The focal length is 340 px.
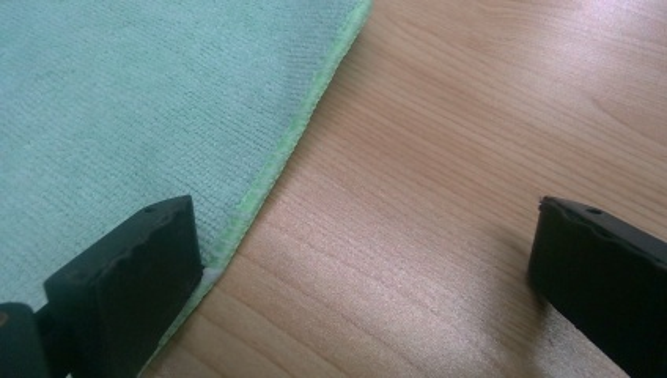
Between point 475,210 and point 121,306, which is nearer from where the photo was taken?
point 121,306

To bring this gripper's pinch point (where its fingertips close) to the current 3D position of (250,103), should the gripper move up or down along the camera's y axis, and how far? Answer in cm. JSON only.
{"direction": "up", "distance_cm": 3.3}

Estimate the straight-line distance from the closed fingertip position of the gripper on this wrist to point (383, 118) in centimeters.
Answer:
3.3

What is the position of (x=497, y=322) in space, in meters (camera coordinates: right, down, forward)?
(0.043, 0.035, 0.090)

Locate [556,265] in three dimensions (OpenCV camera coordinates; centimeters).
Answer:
(5.0, 1.7, 7.5)

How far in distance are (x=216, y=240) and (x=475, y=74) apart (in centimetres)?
10.9

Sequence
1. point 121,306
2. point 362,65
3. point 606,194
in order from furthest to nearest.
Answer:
point 362,65, point 606,194, point 121,306

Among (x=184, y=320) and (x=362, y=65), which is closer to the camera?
(x=184, y=320)

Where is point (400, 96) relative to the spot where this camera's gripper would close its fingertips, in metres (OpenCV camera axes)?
(0.016, -0.040, 0.012)

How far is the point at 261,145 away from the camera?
100 mm

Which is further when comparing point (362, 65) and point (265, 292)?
point (362, 65)

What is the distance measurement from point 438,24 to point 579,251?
109mm

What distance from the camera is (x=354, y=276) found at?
9.5cm

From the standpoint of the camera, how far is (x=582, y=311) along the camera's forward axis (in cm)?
7.0

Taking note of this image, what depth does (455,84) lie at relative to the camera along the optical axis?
127mm

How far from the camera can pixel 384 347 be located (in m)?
0.087

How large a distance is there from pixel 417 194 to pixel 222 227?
0.192 ft

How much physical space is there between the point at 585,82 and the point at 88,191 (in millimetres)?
171

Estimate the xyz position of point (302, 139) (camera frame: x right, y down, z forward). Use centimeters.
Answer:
(-0.9, -1.6, 10.8)

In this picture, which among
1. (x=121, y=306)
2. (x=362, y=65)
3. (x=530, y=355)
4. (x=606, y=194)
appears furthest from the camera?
(x=362, y=65)

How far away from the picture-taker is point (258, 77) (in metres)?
0.113

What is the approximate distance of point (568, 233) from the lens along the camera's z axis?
0.071 meters

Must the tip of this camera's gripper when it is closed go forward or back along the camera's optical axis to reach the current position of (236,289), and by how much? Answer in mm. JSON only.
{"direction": "back", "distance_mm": 18}

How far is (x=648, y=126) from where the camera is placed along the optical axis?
11.7 centimetres

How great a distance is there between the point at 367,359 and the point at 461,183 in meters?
0.059

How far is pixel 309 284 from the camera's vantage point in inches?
3.72

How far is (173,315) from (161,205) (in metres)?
0.024
